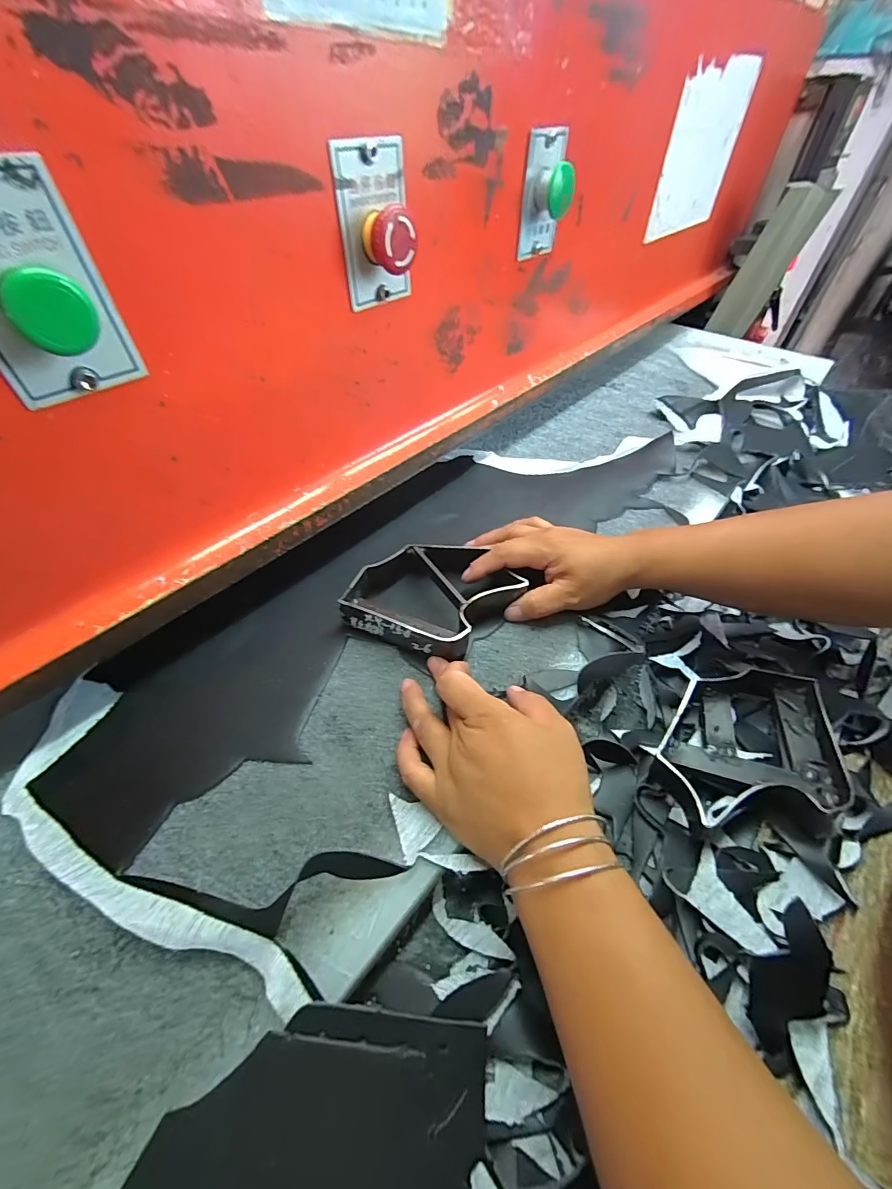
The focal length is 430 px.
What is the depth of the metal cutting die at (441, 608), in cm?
37.6
